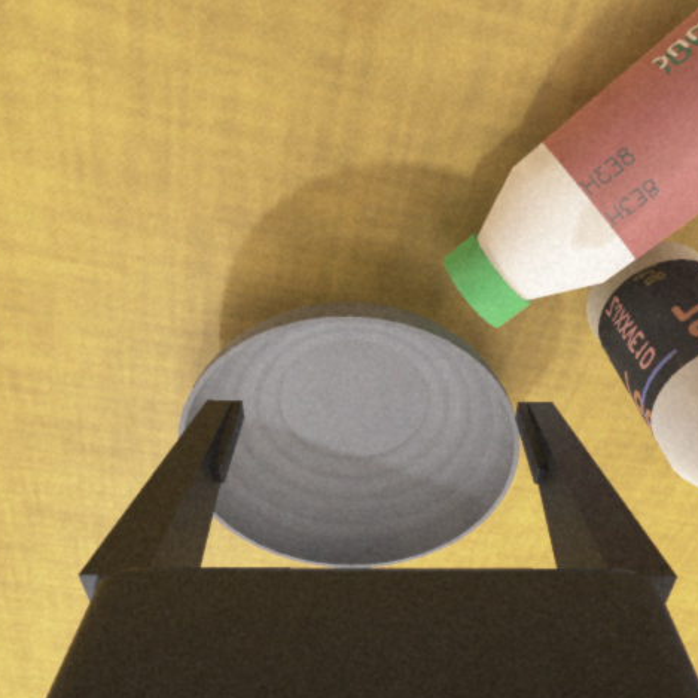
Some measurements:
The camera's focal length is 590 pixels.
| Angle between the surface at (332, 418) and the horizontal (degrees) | 0 |
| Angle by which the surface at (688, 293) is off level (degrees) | 90 |
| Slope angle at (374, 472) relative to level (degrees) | 25 |
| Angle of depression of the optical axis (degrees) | 56 |
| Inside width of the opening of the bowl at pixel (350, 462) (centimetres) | 12.4 |
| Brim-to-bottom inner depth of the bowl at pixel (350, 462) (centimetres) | 3.5 |
